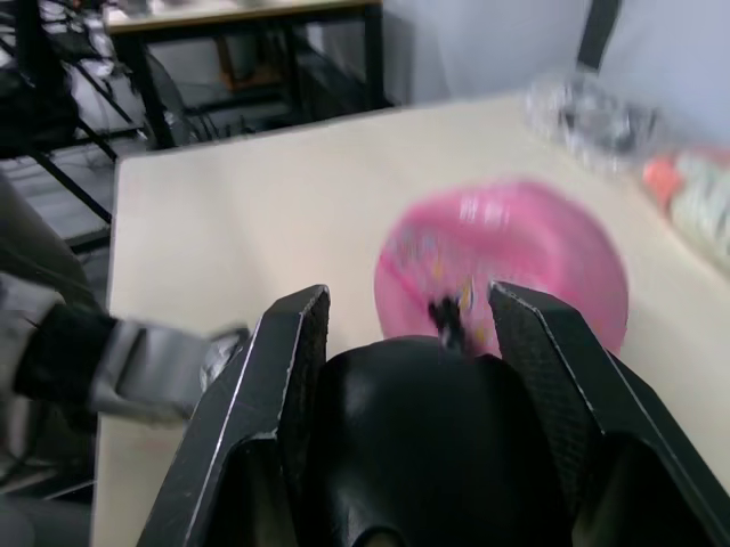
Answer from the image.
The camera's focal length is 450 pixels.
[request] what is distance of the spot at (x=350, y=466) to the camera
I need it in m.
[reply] 0.066
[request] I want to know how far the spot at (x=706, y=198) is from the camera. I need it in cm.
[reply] 45.8
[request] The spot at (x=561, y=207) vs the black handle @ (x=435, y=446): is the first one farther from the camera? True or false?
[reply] True
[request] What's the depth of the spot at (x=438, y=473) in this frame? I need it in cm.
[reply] 6.4
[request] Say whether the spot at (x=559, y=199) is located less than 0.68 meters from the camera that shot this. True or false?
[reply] True
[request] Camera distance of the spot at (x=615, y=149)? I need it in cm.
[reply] 58.3
